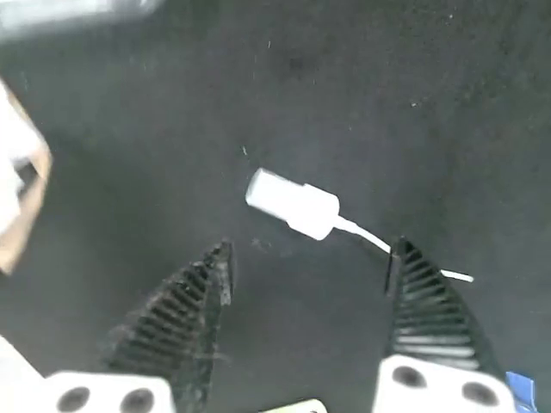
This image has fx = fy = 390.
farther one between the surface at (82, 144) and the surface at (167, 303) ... surface at (82, 144)
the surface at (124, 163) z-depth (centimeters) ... 18
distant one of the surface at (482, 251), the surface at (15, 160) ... surface at (482, 251)
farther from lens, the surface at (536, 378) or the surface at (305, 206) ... surface at (536, 378)
